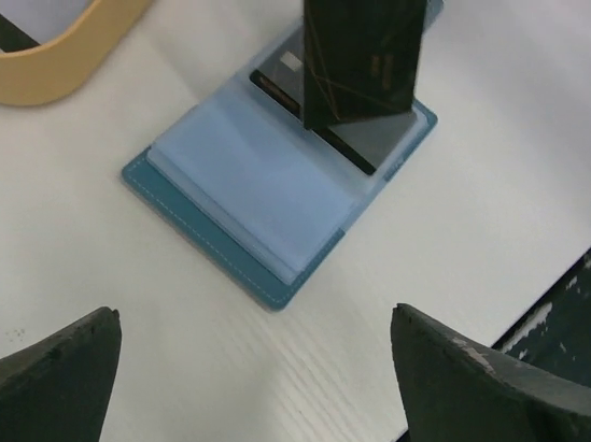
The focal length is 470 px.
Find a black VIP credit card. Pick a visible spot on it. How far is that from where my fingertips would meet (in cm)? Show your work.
Where the fingertips would meet: at (254, 317), depth ≈ 14.9 cm
Black VIP credit card: at (362, 34), depth ≈ 18.5 cm
Forward = object depth − fingertip depth = 18.5 − 14.9 = 3.6 cm
Right of the fingertips ≈ 4.3 cm
Down from the fingertips ≈ -10.9 cm
Total distance = √(forward² + right² + down²) = √(3.6² + 4.3² + (-10.9)²) = 12.3 cm
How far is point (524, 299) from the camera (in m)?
0.259
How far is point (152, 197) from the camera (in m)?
0.225
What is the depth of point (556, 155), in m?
0.294
